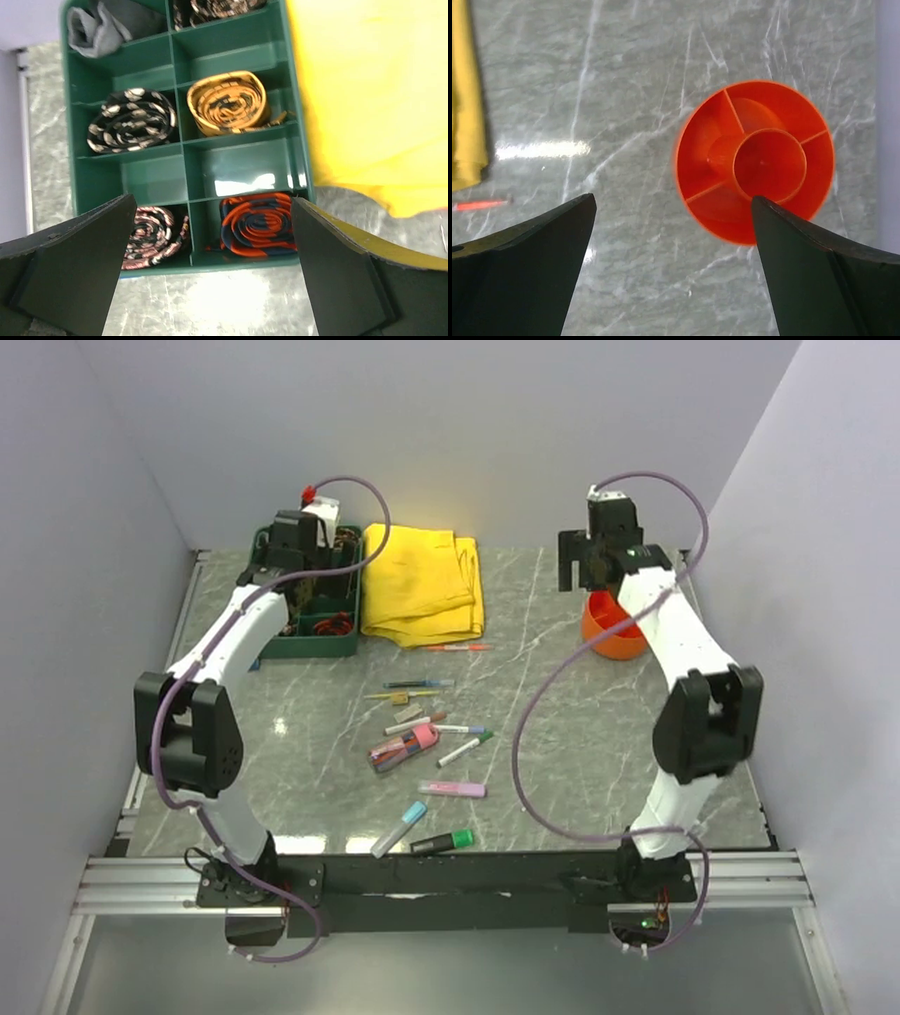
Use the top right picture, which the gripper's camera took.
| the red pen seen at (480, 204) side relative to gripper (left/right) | left |
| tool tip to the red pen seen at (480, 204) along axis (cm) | 8.0 |
